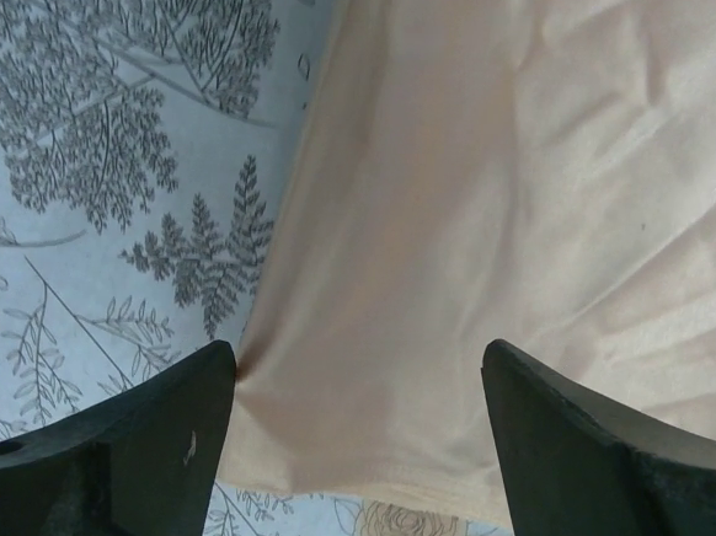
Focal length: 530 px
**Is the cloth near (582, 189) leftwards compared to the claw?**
No

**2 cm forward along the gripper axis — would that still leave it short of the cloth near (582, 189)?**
Yes

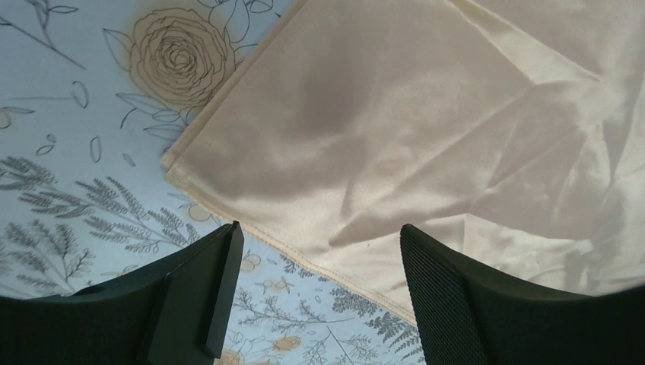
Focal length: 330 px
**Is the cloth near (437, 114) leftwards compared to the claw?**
No

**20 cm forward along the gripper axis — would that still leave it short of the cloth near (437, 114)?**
No

